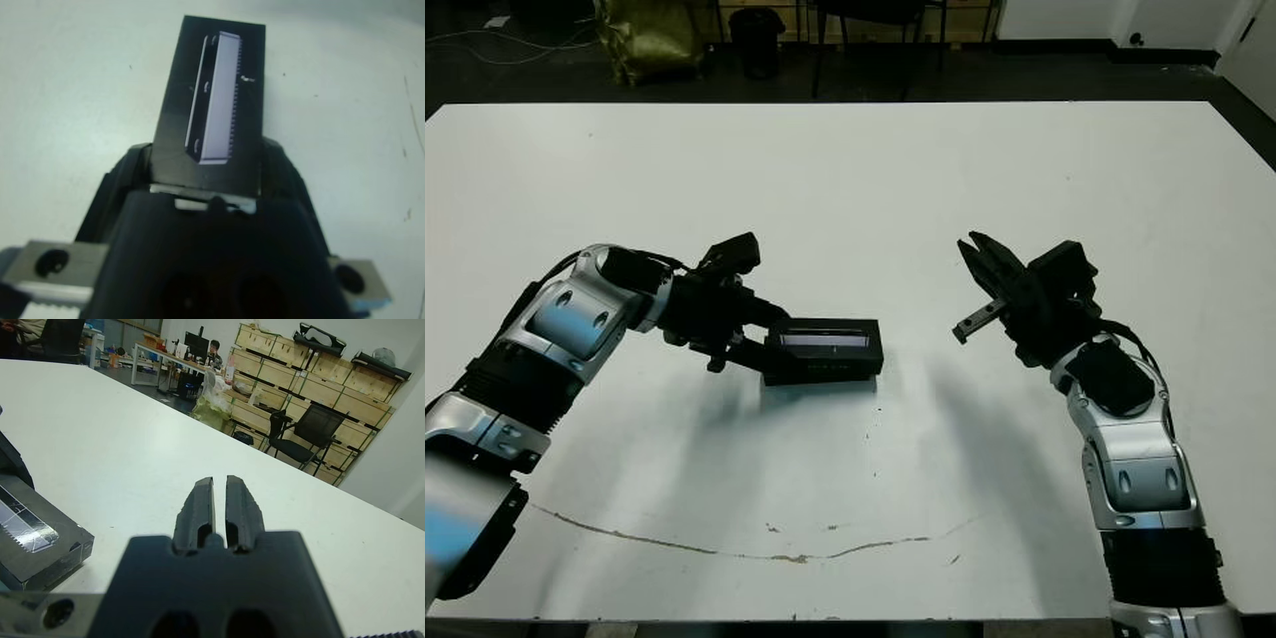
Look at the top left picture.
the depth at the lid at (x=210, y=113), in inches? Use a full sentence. The z-distance from the camera to the lid at (x=210, y=113) is 4 in.
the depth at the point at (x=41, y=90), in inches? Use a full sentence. The z-distance from the camera to the point at (x=41, y=90) is 6 in.
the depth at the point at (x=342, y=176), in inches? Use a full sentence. The z-distance from the camera to the point at (x=342, y=176) is 6 in.
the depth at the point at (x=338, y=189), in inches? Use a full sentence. The z-distance from the camera to the point at (x=338, y=189) is 6 in.
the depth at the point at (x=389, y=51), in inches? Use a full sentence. The z-distance from the camera to the point at (x=389, y=51) is 7 in.
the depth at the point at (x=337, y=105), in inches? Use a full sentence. The z-distance from the camera to the point at (x=337, y=105) is 6 in.
